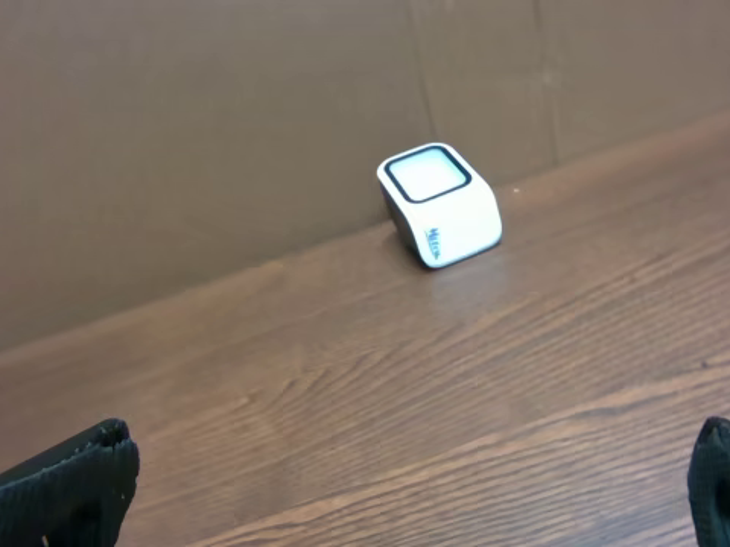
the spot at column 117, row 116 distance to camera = 563 millimeters
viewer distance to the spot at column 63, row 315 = 679 millimeters
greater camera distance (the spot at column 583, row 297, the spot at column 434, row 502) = the spot at column 583, row 297
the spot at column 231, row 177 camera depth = 606 millimeters
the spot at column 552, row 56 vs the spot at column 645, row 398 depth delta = 285 millimeters
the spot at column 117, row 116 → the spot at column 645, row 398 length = 582 millimeters
